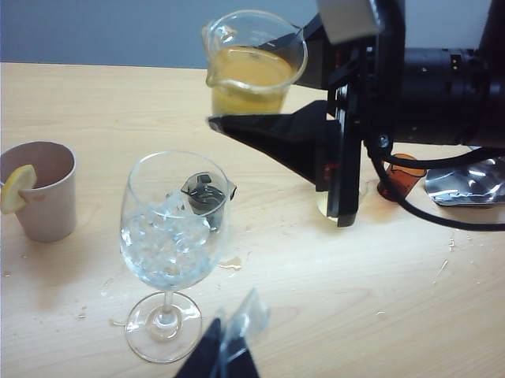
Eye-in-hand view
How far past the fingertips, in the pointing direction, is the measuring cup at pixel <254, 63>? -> The fingertips would draw even with the measuring cup at pixel <254, 63> after a forward move of 6.5 inches.
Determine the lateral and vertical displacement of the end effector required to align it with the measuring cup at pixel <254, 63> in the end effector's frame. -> To line the gripper up with the measuring cup at pixel <254, 63> in its own frame, it should move 0.2 inches right and 1.6 inches up.
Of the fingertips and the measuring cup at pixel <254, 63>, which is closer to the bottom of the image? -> The fingertips are nearer the bottom of the image than the measuring cup at pixel <254, 63>.
